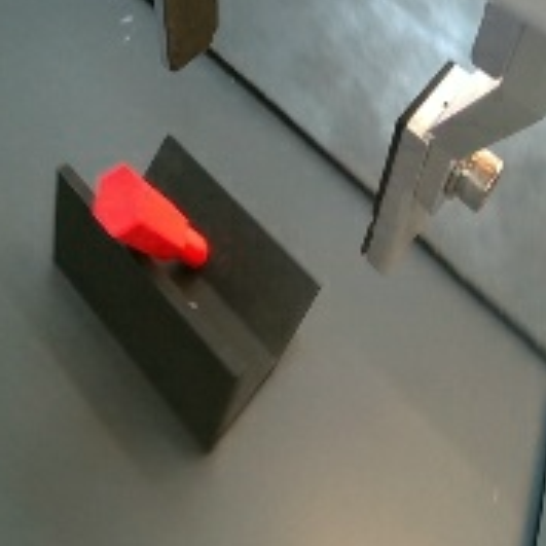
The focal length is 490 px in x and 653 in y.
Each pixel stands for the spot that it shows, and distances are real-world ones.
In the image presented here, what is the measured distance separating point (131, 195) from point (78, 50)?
0.247 metres

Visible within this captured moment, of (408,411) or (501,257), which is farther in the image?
(501,257)

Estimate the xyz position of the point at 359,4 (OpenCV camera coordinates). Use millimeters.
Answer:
(77, -181, 425)

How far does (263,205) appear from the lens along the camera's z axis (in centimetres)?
35.5

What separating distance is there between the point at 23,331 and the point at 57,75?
18.4cm

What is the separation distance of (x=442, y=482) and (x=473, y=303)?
137 mm

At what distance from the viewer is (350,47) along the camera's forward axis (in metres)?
0.421

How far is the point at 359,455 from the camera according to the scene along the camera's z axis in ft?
0.873

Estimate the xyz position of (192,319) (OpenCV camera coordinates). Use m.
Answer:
(-0.035, 0.015, 0.211)

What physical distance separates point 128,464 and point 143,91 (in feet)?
0.797

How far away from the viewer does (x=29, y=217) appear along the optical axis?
271 mm

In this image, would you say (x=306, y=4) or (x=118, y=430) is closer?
(x=118, y=430)

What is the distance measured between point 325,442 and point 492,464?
0.108 m

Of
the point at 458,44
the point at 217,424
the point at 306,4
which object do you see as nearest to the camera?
the point at 217,424

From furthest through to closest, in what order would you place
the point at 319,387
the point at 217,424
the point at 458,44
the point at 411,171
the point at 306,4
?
1. the point at 306,4
2. the point at 458,44
3. the point at 319,387
4. the point at 217,424
5. the point at 411,171

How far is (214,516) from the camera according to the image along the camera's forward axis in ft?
0.722

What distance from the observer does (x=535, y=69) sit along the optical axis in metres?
0.084

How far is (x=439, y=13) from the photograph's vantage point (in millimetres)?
412

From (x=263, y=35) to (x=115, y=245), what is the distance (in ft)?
0.892

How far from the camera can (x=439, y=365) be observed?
327mm

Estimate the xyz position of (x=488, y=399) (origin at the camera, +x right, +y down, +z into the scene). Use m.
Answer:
(0.141, 0.062, 0.327)

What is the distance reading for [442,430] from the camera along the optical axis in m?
0.297

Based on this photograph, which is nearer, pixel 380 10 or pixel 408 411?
pixel 408 411
